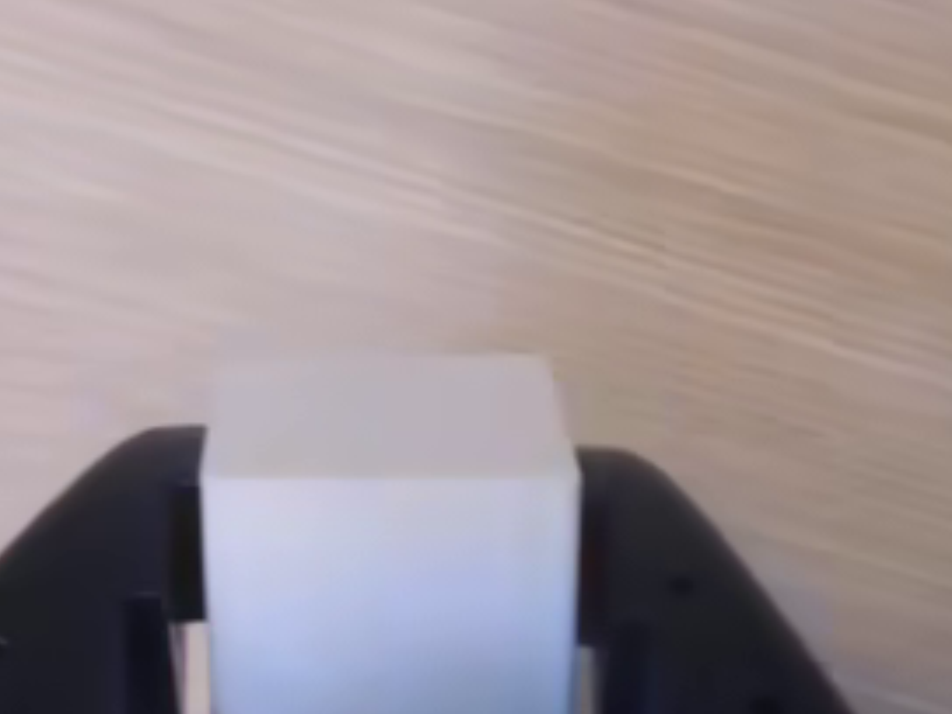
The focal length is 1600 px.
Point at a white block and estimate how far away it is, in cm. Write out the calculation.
Location: (390, 502)
Endpoints: (208, 584), (575, 584)
Span in the image = 575 - 208 = 367 px
Actual span: about 2.7 cm
Distance = focal length * actual span / span in the image = 1600 * 2.7 / 367 = 11.8 cm
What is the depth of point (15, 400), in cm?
17.6
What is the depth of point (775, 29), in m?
0.18
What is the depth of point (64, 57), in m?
0.18
